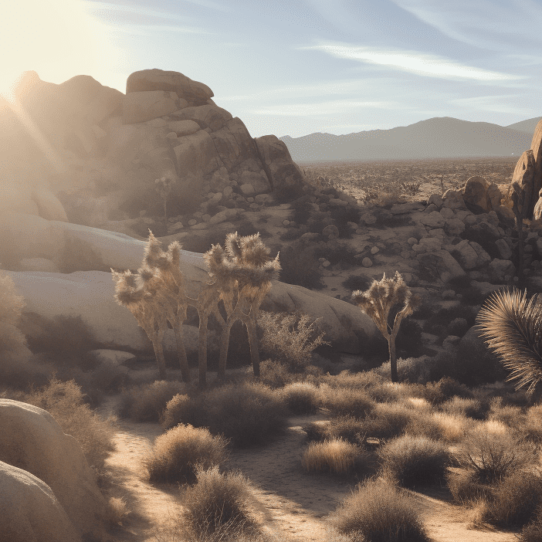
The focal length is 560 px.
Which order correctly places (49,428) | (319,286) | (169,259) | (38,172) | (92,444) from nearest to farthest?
(49,428)
(92,444)
(169,259)
(319,286)
(38,172)

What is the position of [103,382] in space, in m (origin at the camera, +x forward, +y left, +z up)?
(17.07, 5.01, -3.35)

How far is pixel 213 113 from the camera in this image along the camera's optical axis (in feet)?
157

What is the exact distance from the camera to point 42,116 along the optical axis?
4622 cm

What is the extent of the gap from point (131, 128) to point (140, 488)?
40852mm

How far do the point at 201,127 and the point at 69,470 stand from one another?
140 ft

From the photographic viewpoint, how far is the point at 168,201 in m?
42.3

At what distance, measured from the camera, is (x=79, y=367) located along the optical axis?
1765cm

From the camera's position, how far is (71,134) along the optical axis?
46.5m

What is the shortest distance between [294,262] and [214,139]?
1871cm

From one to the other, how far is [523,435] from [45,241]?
68.3 feet

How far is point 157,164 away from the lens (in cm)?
4473

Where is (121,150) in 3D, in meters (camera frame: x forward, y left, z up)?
(46.06, 11.82, 9.50)

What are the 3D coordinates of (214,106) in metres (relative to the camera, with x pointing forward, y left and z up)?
(48.94, 4.77, 13.97)

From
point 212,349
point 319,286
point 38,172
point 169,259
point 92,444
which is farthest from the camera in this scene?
point 38,172

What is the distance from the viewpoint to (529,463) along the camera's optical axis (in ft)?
33.4

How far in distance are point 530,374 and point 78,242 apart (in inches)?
866

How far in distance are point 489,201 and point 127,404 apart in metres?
28.9

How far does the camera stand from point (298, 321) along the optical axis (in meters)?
22.5

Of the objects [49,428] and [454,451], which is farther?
[454,451]

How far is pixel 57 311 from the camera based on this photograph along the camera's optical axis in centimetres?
1936

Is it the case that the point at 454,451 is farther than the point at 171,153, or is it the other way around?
the point at 171,153
